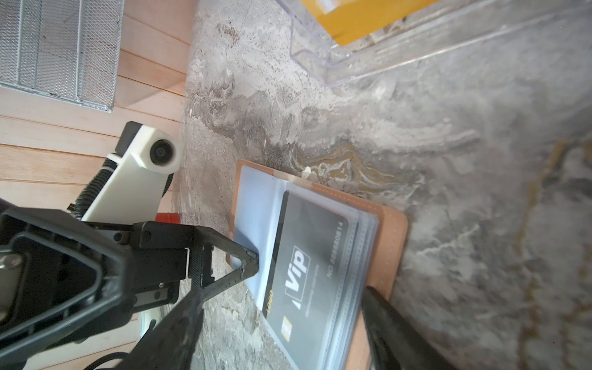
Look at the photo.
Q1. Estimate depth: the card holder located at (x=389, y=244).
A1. 92 millimeters.

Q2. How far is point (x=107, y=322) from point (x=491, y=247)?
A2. 203 millimeters.

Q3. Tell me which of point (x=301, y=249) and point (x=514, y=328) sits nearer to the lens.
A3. Point (x=514, y=328).

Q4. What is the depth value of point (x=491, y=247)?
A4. 69 millimeters.

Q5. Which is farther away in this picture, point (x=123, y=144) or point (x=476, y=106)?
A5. Point (x=123, y=144).

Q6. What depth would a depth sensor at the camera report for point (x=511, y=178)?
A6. 67 millimeters.

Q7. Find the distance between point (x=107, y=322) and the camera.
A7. 133 millimeters.

